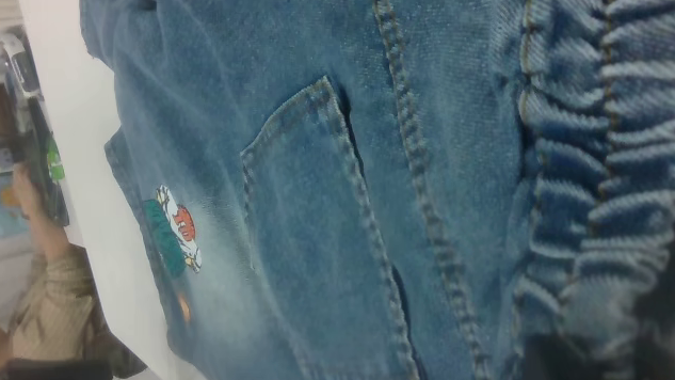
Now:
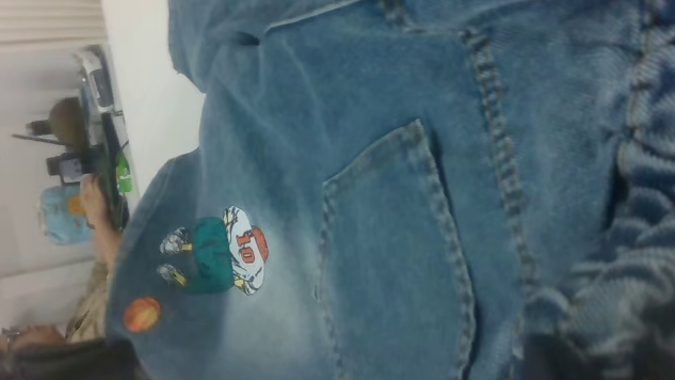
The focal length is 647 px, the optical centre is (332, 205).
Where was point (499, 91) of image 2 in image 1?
[401, 43]
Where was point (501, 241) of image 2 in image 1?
[411, 200]
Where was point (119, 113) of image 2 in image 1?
[43, 98]
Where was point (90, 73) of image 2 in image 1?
[12, 56]
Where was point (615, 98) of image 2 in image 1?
[506, 42]
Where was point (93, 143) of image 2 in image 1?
[22, 130]
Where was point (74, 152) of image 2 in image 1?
[3, 141]
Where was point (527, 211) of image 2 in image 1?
[431, 170]
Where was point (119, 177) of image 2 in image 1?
[51, 164]
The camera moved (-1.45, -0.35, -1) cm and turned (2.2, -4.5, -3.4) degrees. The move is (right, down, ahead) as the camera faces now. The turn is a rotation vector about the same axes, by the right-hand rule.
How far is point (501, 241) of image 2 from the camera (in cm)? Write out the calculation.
In image 1: (411, 200)
Lens distortion: small
With the camera's turn undone = (411, 200) rotated by (-2.2, 4.5, 3.4) degrees = (463, 231)
Parallax in x = 463 - 501 = -38 px
Pixels from centre = 463 - 332 = 131 px
Depth = (focal length * move right - pixels from centre * move ahead) / parallax = (647 * (-1.45) - 131 * (-1)) / (-38) = (-938.15 - (-131)) / (-38) = -807.15 / (-38) = 21.2 cm
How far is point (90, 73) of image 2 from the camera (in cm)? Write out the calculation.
In image 1: (12, 56)
Lens distortion: small
With the camera's turn undone = (12, 56) rotated by (-2.2, 4.5, 3.4) degrees = (83, 70)
Parallax in x = 83 - 90 = -7 px, too small to triangulate
Depth by eye ≈ 175.7 cm
